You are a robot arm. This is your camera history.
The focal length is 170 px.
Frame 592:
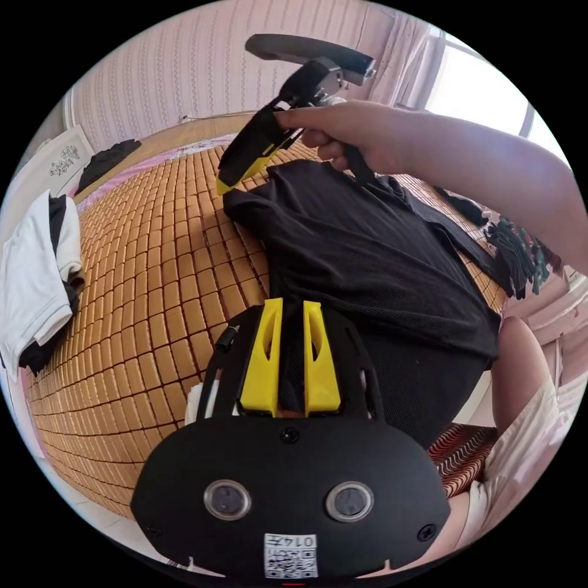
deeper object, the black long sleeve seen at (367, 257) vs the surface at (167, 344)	The black long sleeve seen at (367, 257)
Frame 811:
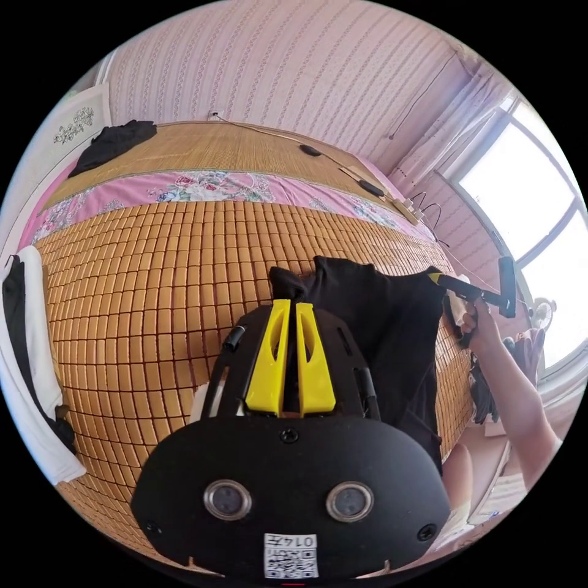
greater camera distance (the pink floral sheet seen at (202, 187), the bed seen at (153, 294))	The pink floral sheet
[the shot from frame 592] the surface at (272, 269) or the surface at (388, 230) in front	The surface at (272, 269)
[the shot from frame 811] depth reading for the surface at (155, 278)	0.241 meters
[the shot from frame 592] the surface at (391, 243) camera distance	0.267 meters
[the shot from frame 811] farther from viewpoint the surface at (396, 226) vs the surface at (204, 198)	The surface at (396, 226)
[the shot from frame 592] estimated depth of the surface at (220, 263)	0.214 meters
